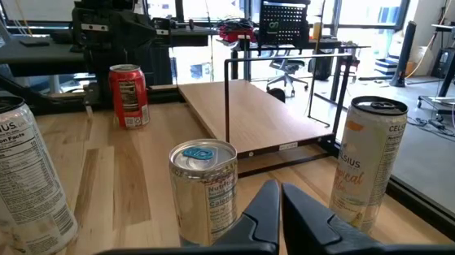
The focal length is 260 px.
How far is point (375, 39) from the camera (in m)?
4.39
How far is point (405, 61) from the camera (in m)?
4.07
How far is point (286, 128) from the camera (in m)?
0.48
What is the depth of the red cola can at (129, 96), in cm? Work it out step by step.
Actual size: about 12.4 cm
Opposite edges: (124, 64), (134, 127)
Size in the image = sqrt((134 - 124)^2 + (127 - 64)^2) = 64 px
Distance from the camera = focal length * actual size / size in the image = 260 * 12.4 / 64 = 50.4 cm
